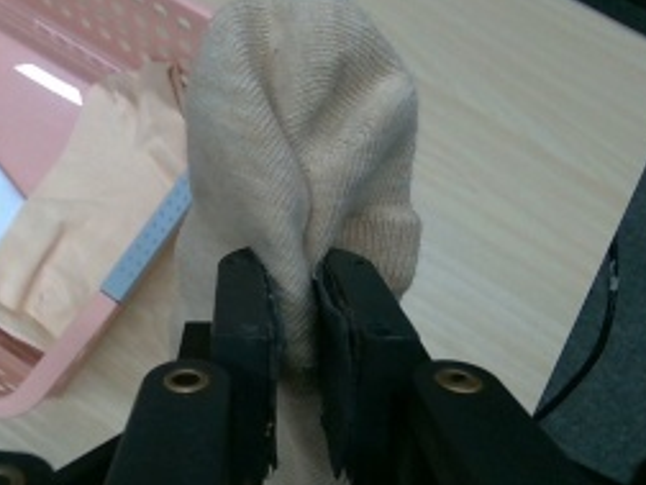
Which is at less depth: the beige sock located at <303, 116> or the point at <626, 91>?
beige sock located at <303, 116>
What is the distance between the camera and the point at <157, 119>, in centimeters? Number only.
32
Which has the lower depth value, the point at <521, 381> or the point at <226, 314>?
point at <226, 314>
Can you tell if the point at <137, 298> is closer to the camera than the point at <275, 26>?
no
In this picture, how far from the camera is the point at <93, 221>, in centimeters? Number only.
31
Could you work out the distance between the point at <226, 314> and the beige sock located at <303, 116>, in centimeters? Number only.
4
